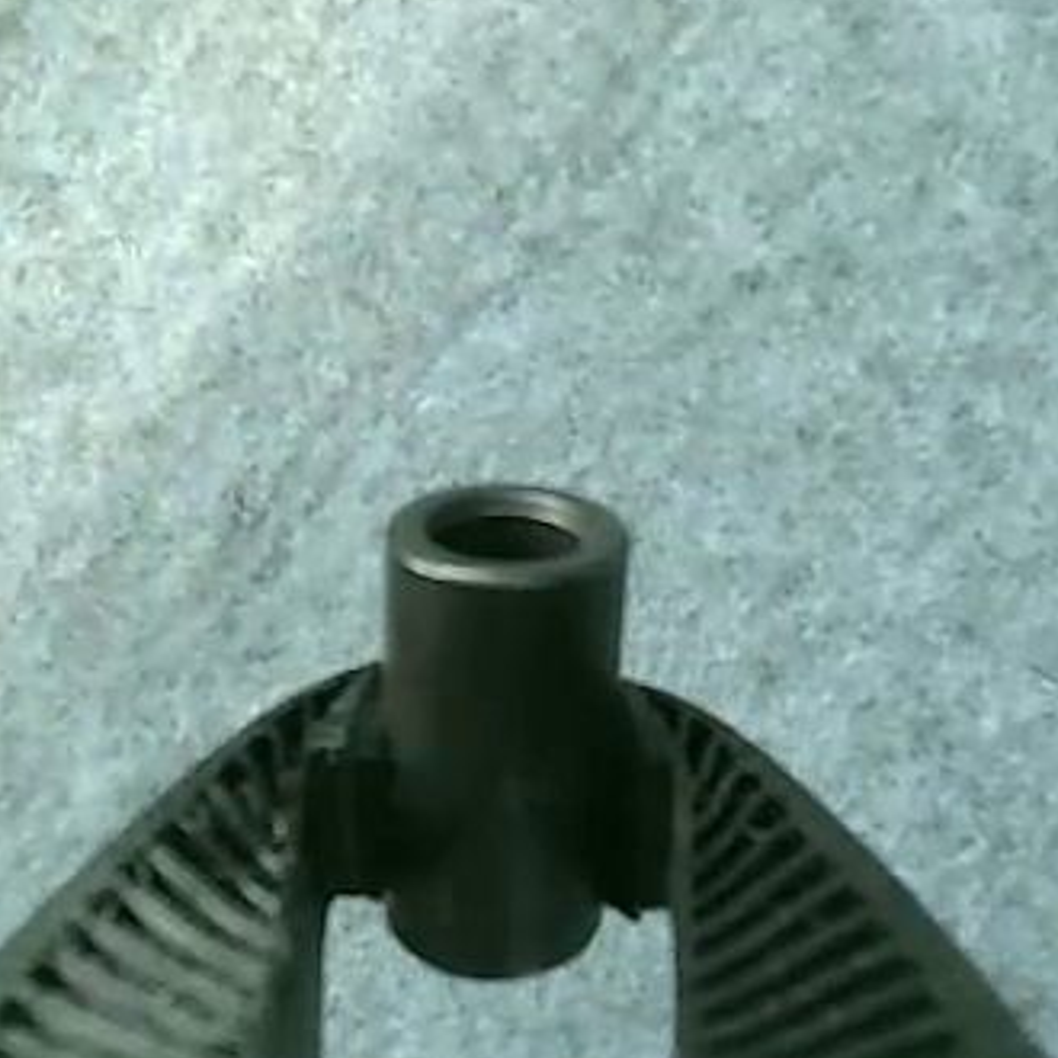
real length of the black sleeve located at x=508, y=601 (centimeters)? 3.9
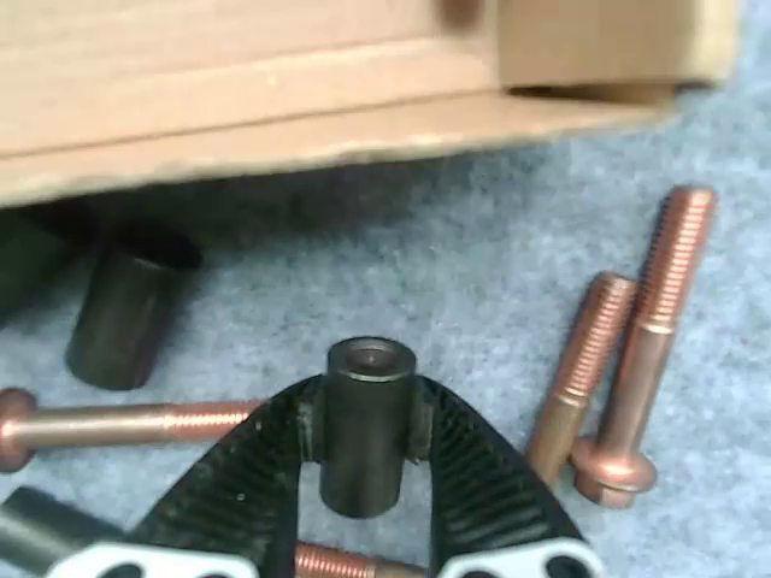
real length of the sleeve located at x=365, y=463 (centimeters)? 4.0
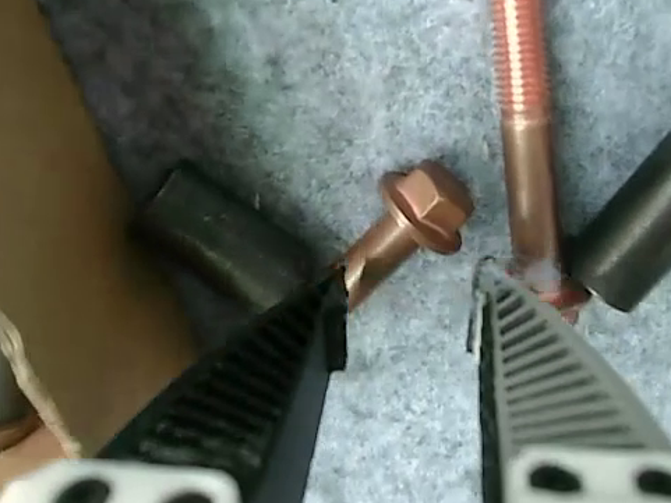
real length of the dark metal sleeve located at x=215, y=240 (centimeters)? 3.2
